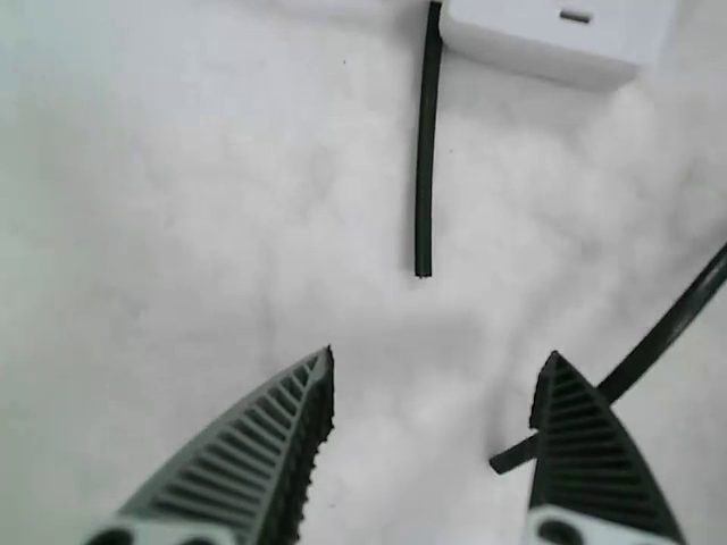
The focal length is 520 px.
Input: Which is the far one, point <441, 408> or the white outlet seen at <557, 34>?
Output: Point <441, 408>.
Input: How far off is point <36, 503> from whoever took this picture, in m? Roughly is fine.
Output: Around 0.15 m.
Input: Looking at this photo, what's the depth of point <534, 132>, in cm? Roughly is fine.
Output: Around 12 cm.
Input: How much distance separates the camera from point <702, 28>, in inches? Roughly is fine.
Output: Around 5 in.
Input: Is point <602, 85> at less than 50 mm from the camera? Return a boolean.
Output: False
